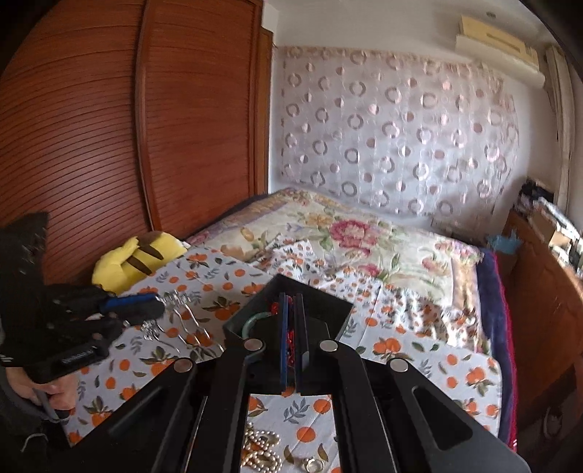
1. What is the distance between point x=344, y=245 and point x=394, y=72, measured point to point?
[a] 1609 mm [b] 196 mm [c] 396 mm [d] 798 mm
a
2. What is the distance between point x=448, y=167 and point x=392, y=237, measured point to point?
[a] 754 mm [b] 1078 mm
b
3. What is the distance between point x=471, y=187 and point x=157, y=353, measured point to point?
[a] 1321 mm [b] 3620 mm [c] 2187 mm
c
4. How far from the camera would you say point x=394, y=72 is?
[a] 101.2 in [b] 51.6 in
b
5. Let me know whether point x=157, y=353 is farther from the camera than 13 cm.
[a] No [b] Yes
b
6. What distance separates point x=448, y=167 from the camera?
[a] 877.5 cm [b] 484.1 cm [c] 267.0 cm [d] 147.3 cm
d
